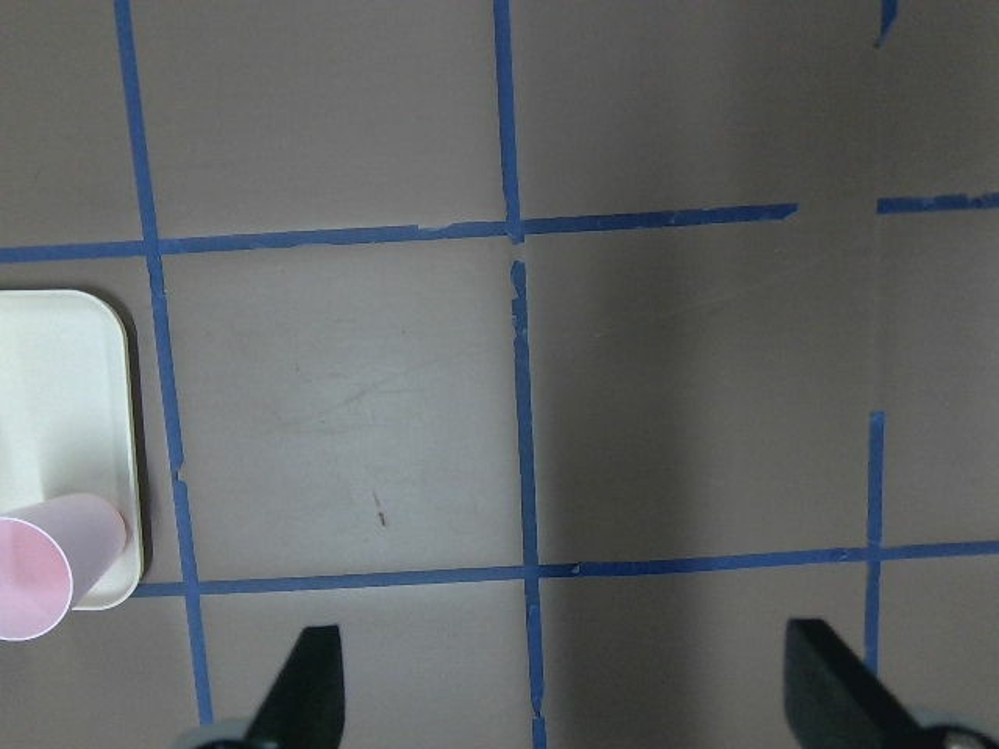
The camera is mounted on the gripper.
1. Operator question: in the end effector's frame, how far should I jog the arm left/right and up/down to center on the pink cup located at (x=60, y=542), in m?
Left by 0.277 meters and down by 0.070 meters
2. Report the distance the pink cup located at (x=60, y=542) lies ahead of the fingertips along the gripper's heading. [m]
0.258 meters
